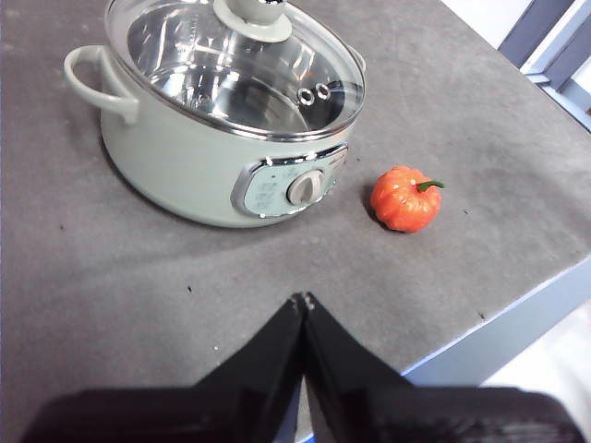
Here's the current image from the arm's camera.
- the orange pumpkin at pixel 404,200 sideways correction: Right: 11.6 centimeters
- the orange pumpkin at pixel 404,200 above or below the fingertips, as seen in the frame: Above
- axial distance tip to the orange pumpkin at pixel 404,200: 33.8 centimeters
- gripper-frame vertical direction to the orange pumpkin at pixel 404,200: Down
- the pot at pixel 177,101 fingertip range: 23.3 centimeters
